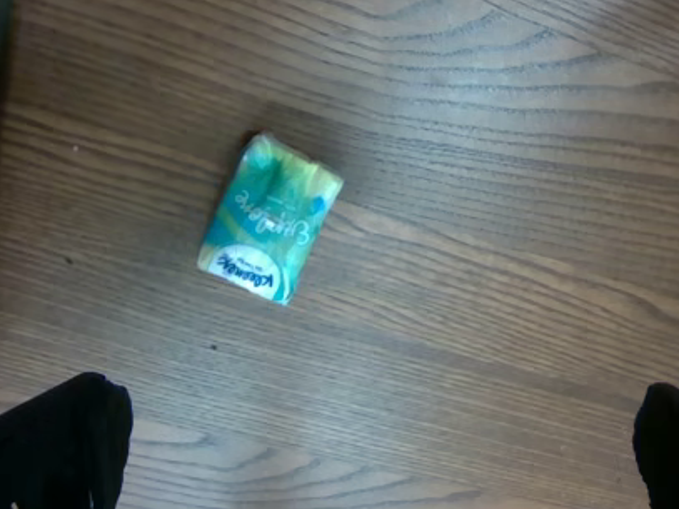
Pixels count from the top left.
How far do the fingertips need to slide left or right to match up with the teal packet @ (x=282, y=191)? Left 45 millimeters.
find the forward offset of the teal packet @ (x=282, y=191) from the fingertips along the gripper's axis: 171 millimeters.
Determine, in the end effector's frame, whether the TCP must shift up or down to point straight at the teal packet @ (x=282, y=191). Down.
